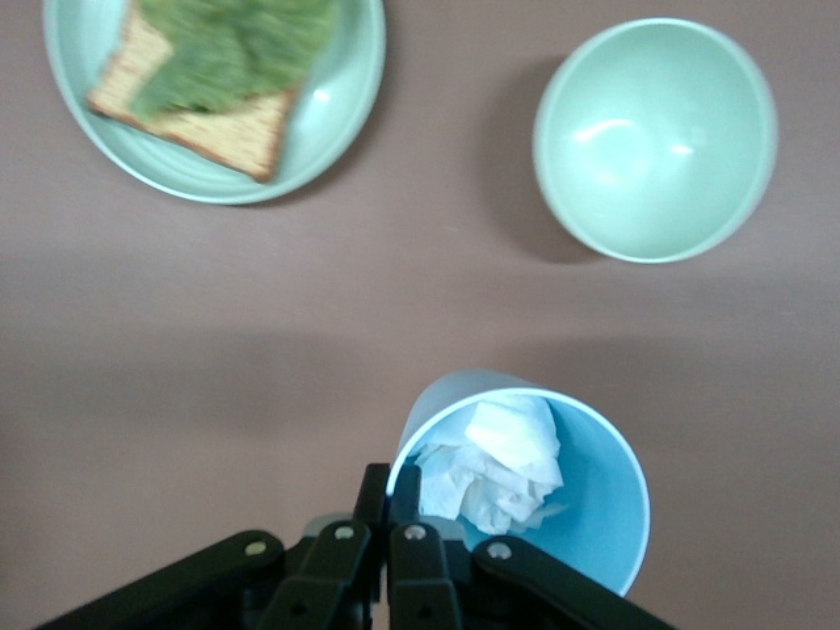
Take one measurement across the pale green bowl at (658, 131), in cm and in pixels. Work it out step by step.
Real size ≈ 13.9 cm
Edges: (534, 140), (776, 140)
Apparent size = 776 − 534 = 242 px
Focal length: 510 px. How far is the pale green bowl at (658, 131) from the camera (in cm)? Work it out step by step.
Depth = focal length × real size ÷ apparent size = 510 × 13.9 ÷ 242 = 29.3 cm
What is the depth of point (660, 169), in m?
0.329
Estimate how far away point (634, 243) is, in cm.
31.7
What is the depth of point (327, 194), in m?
0.342
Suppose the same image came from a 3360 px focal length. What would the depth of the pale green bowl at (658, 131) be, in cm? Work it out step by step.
Depth = focal length × real size ÷ apparent size = 3360 × 13.9 ÷ 242 = 193.0 cm
